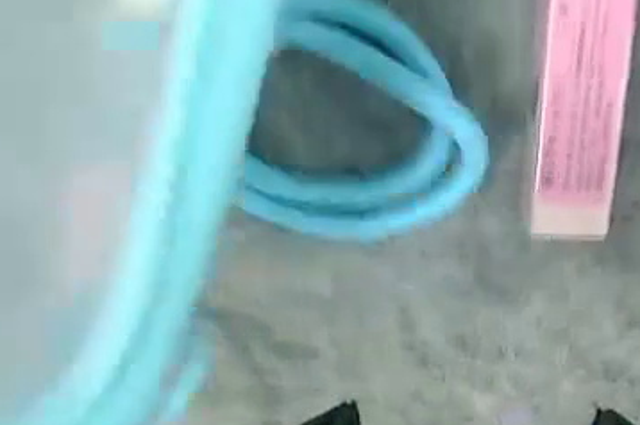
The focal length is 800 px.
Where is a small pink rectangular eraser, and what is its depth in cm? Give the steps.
Location: (594, 66)
Endpoints: (541, 66), (628, 76)
Size in pixels = √((628 − 541)² + (76 − 66)²) = 88 px
True size ≈ 1.7 cm
Distance from the camera = focal length × true size ÷ size in pixels = 800 × 1.7 ÷ 88 = 15.5 cm
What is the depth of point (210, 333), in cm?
18.2
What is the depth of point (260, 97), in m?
0.17
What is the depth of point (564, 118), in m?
0.15
